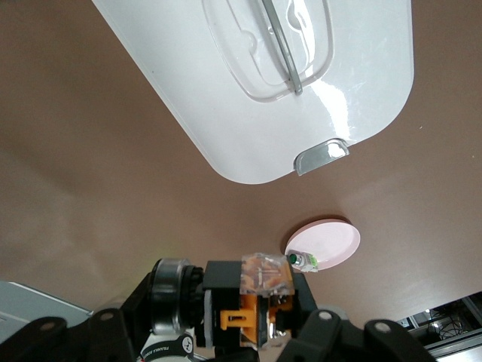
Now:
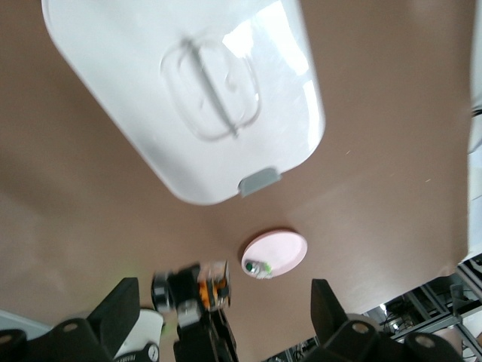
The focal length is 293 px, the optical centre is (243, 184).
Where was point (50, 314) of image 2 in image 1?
[85, 296]
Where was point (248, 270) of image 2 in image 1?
[292, 262]
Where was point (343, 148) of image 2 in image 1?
[415, 121]
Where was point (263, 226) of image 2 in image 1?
[312, 214]
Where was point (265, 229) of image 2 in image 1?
[314, 217]
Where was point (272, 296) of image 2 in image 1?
[315, 290]
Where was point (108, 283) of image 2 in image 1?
[141, 269]
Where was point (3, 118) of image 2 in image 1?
[25, 81]
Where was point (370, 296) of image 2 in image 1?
[427, 296]
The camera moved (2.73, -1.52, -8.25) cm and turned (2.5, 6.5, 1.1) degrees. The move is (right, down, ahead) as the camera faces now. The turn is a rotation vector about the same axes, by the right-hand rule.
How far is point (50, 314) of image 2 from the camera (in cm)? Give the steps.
In image 1: (85, 296)
Lens distortion: small
Corrected for the turn = (85, 296) rotated by (-2.5, -6.5, -1.1) degrees = (38, 323)
Parallax in x = 38 - 50 = -12 px
Pixels from centre = 38 - 243 = -205 px
Depth = (focal length * move right - pixels from centre * move ahead) / parallax = (293 * 2.73 - (-205) * (-8.25)) / (-12) = (799.89 - 1691.25) / (-12) = -891.36 / (-12) = 74.3 cm
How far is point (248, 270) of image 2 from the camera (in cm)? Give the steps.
In image 1: (292, 262)
Lens distortion: small
Corrected for the turn = (292, 262) rotated by (-2.5, -6.5, -1.1) degrees = (260, 274)
Parallax in x = 260 - 248 = 12 px
Pixels from centre = 260 - 243 = 17 px
Depth = (focal length * move right - pixels from centre * move ahead) / parallax = (293 * 2.73 - 17 * (-8.25)) / 12 = (799.89 - (-140.25)) / 12 = 940.14 / 12 = 78.3 cm
